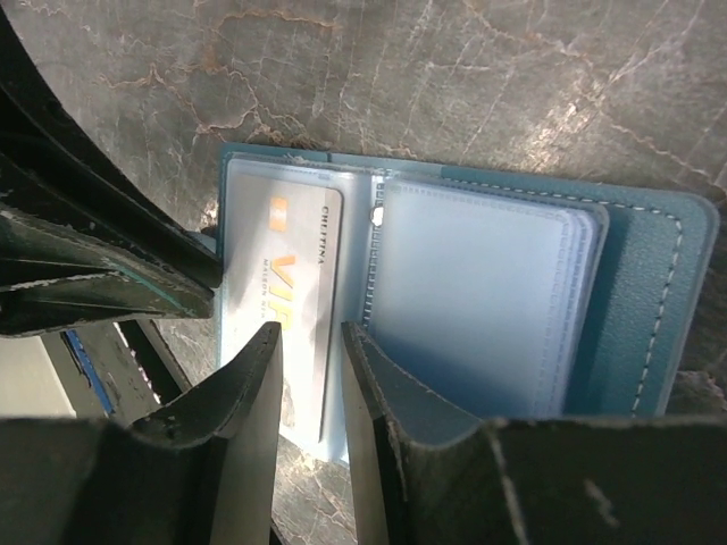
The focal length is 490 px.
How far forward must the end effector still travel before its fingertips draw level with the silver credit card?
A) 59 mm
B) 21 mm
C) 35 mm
C
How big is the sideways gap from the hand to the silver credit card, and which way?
9 mm to the left
